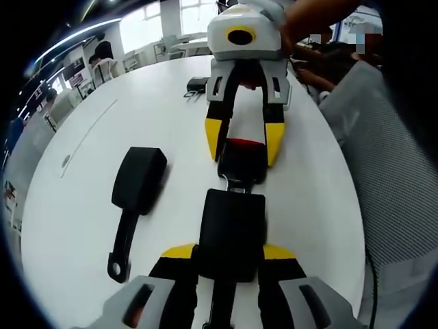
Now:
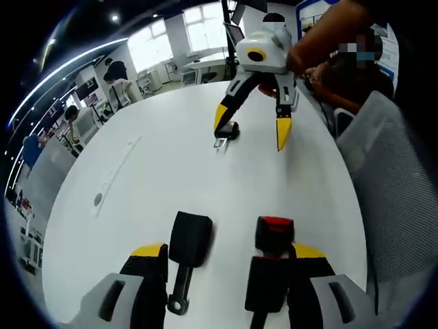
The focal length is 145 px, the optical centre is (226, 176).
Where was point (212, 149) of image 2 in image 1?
[183, 98]
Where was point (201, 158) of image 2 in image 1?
[169, 108]
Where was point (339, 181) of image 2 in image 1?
[321, 137]
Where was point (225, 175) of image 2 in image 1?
[190, 120]
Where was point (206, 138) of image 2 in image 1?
[178, 94]
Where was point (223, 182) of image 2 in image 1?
[186, 126]
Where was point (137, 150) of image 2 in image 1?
[110, 111]
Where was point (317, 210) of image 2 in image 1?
[296, 157]
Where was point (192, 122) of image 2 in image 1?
[168, 83]
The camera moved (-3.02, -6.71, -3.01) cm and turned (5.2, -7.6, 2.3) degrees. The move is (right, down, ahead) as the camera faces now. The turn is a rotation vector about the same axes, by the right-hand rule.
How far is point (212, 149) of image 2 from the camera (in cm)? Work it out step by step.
Same point in image 1: (183, 98)
Lens distortion: too large to triangulate
Estimated depth ≈ 31.1 cm
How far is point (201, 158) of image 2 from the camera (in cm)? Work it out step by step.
Same point in image 1: (169, 108)
Lens distortion: too large to triangulate
Estimated depth ≈ 29.8 cm
